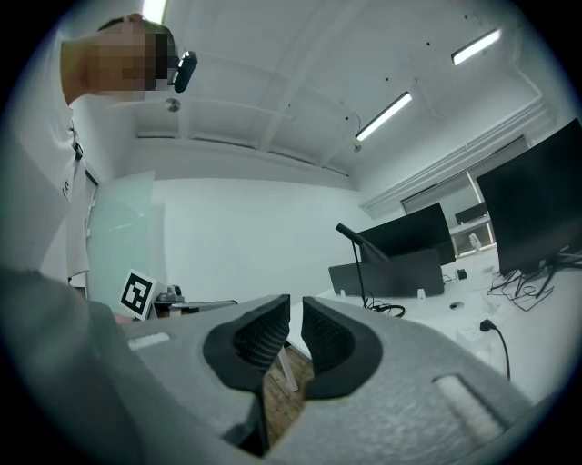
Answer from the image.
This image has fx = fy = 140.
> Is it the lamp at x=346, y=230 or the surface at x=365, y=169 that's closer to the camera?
the lamp at x=346, y=230
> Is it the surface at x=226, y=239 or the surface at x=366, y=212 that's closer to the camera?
the surface at x=226, y=239
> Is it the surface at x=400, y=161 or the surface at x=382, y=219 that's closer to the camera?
the surface at x=400, y=161
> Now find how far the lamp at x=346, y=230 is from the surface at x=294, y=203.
5.8 ft
